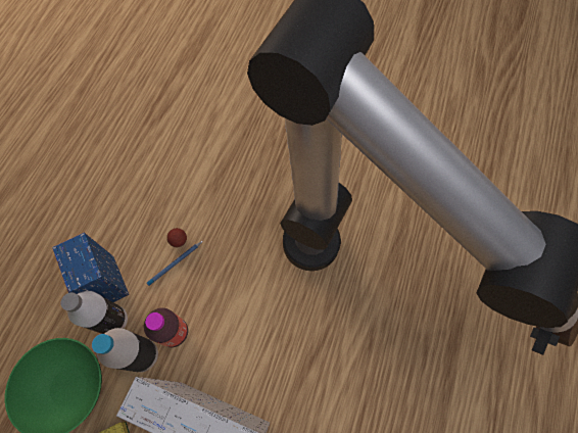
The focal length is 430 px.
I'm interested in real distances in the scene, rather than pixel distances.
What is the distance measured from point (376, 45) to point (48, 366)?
109.7 cm

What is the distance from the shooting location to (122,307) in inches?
34.51

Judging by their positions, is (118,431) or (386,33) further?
(386,33)

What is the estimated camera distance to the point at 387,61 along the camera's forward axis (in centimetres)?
115.0

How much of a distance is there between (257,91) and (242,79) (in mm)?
711

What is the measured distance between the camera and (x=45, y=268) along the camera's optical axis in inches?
36.23

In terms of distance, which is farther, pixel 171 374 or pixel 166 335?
pixel 171 374

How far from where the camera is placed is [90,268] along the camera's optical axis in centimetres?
76.7

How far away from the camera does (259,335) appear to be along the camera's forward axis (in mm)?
869

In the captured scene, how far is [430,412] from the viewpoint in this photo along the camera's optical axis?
81.7 centimetres

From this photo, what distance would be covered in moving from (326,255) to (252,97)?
471mm

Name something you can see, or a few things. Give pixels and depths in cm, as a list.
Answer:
- box (195, 422): 55.2 cm
- bowl (53, 388): 82.1 cm
- ball (177, 237): 90.7 cm

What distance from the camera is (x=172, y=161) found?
1.03 meters

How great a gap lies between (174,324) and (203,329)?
109mm

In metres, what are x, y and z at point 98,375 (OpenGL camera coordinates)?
(-0.367, -0.306, -0.810)

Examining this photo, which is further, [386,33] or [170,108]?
[386,33]

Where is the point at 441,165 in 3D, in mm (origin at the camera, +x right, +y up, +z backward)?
(158, 52, -446)

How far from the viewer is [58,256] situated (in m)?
0.78
